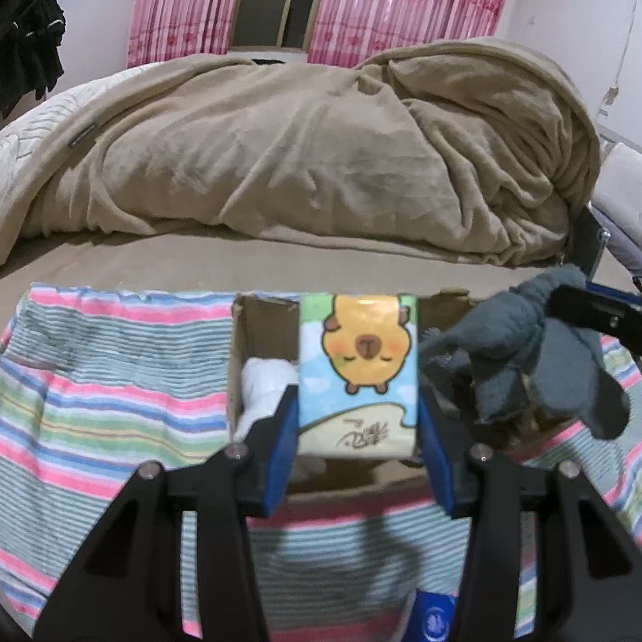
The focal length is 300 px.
(1) Hooking the striped cloth seen at 99,384 and towing it leftward across the picture would take it which way, away from the centre or toward the centre?
Solution: away from the centre
(2) If every pixel's y were replaced by height minus y, which side would the striped cloth seen at 99,384 land on, left or right?
Solution: left
